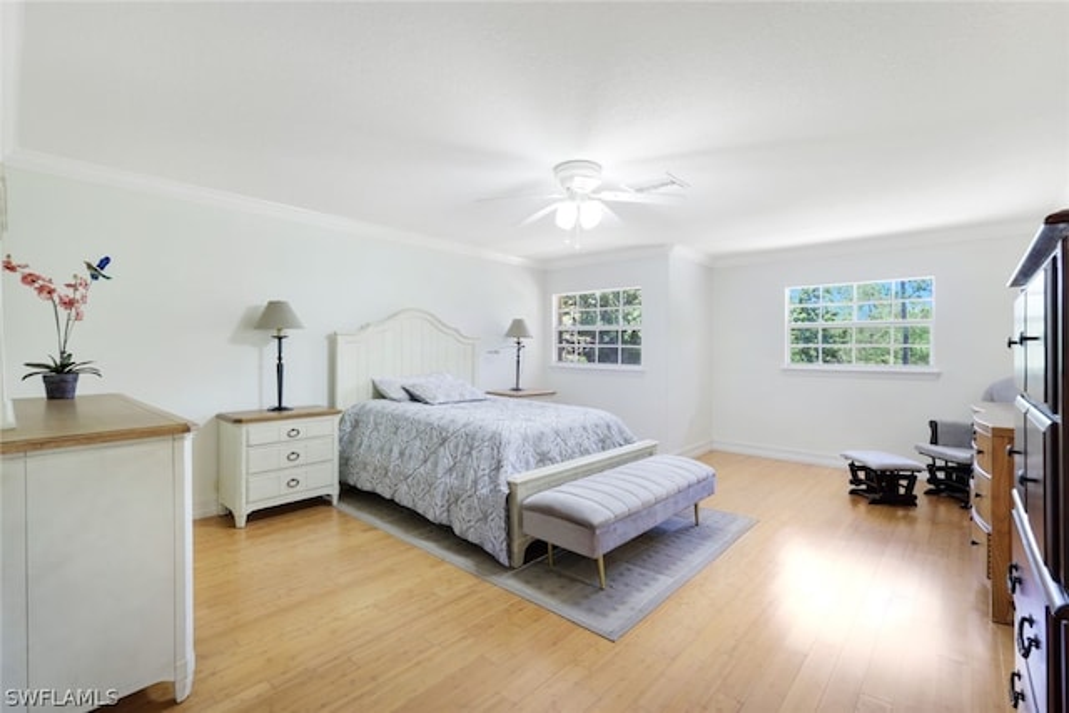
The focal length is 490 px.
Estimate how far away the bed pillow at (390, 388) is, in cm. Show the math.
Endpoints: (374, 394), (411, 397)
Actual span ≈ 32.6 cm
Apparent span = sqrt((411 - 374)^2 + (397 - 394)^2) = 37 px
Depth = focal length * actual span / apparent span = 490 * 32.6 / 37 = 431.7 cm
